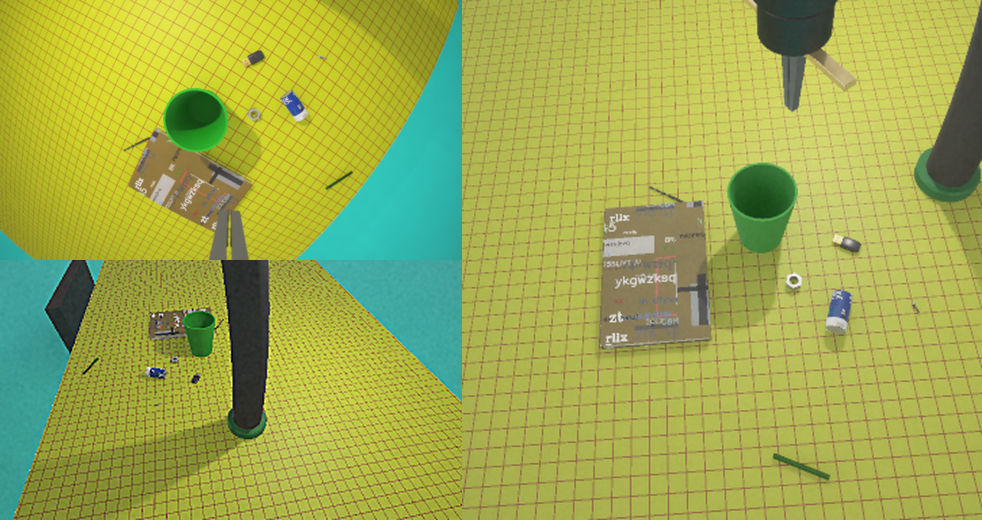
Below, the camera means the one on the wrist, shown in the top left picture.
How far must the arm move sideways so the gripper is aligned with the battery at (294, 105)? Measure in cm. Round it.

It's 10 centimetres to the right.

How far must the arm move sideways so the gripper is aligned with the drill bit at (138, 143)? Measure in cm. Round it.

It's 18 centimetres to the left.

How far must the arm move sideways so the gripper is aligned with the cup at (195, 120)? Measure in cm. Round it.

It's 6 centimetres to the left.

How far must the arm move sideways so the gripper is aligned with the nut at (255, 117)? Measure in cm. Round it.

It's 4 centimetres to the right.

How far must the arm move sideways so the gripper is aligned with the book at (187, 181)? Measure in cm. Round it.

It's 8 centimetres to the left.

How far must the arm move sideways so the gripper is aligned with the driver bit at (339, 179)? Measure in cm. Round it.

It's 22 centimetres to the right.

